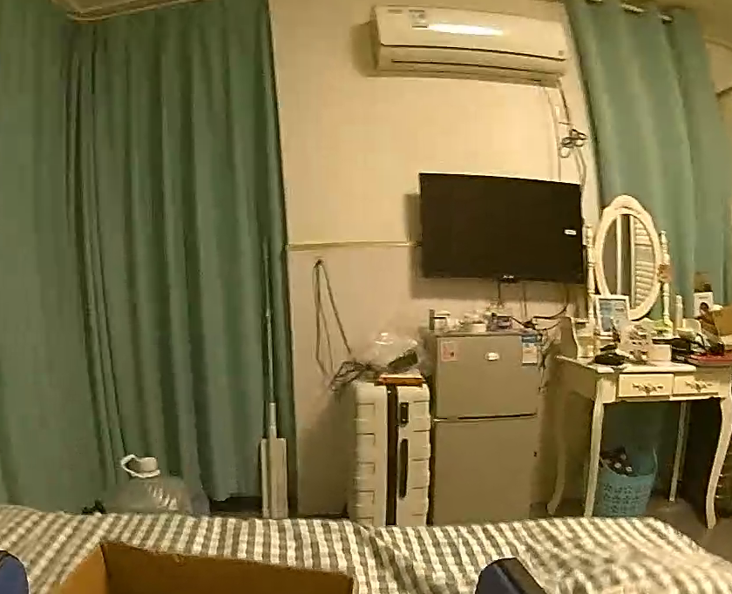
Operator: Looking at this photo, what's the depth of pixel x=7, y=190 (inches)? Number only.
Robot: 63.3
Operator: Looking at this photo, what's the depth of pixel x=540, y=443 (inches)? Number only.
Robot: 86.1
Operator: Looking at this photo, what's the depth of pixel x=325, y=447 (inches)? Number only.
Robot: 88.8
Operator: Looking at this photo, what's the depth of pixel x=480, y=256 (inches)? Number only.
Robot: 87.7
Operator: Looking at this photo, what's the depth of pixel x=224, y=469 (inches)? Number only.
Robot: 88.5
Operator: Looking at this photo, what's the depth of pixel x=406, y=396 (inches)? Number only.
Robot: 72.2
